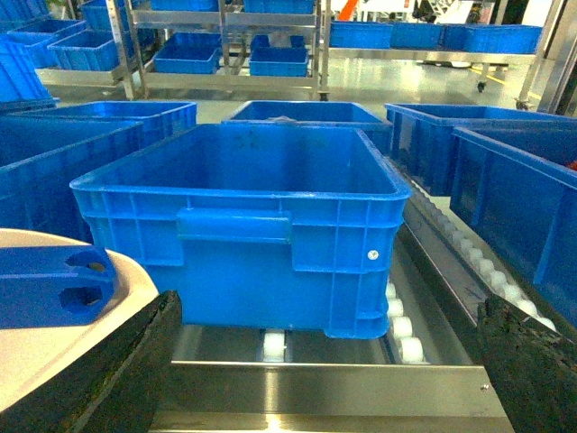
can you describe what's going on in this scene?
a bunch of blue plastic bins are sitting around on metal frames and conveyors with small white rollers, with more bins on racks in the background. dark gripper fingers poke in from the bottom corners, and a blue object with a rounded notch rests on a pale surface at the left.
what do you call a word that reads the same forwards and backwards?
it's called a palindrome, like "level" or "kayak".
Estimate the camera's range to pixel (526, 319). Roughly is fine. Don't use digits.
nine centimetres
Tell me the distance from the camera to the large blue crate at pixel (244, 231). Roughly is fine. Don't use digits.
thirty-two centimetres
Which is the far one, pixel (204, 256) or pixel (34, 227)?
pixel (34, 227)
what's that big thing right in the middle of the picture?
it's an empty-looking blue plastic crate sitting on a roller conveyor.
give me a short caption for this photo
blue plastic bins lined up on roller conveyors, seen from between a gripper's fingers.
